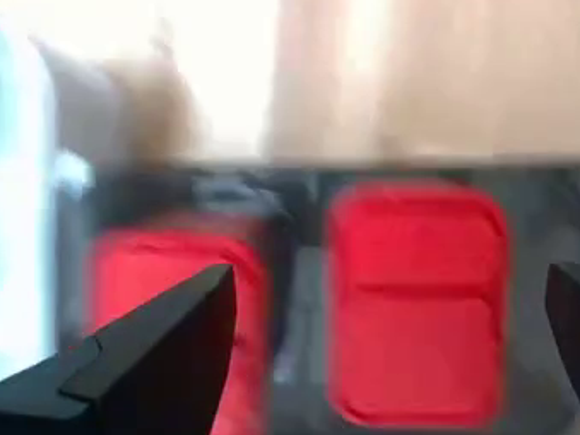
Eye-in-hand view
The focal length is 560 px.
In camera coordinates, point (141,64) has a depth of 0.229m.
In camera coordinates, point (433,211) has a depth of 0.147m.
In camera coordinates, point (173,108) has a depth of 0.231m.
